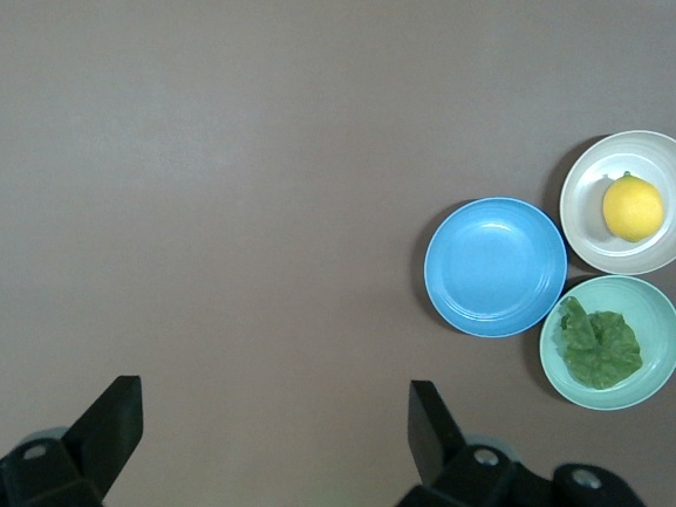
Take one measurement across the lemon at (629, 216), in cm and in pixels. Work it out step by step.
Physical size ≈ 7.9 cm
Edge pixels: (618, 237), (647, 182)
Apparent size = √((647 − 618)² + (237 − 182)²) = 62 px
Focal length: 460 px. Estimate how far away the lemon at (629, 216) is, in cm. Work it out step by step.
Depth = focal length × physical size / apparent size = 460 × 7.9 / 62 = 58.6 cm
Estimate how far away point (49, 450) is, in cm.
10.5
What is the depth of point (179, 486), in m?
0.700
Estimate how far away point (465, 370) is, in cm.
67.0
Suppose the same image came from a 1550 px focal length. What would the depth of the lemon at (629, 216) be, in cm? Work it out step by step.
Depth = focal length × physical size / apparent size = 1550 × 7.9 / 62 = 197.5 cm
